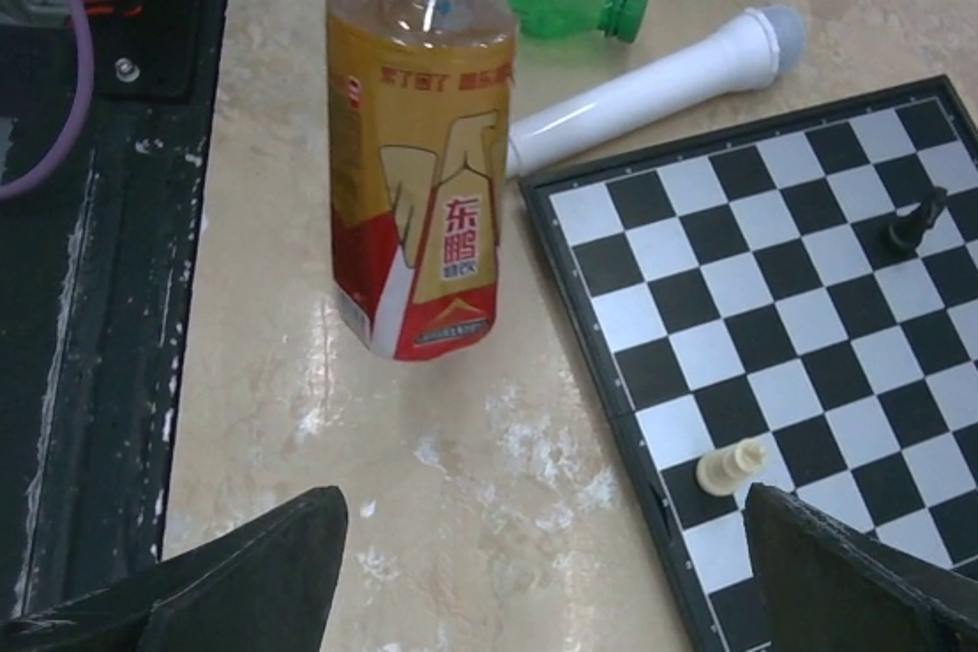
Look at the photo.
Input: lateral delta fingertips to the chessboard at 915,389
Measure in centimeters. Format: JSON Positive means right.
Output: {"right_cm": 22.0}
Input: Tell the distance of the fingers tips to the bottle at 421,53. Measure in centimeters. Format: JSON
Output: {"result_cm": 15.6}
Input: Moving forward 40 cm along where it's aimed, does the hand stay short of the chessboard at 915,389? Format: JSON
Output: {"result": false}
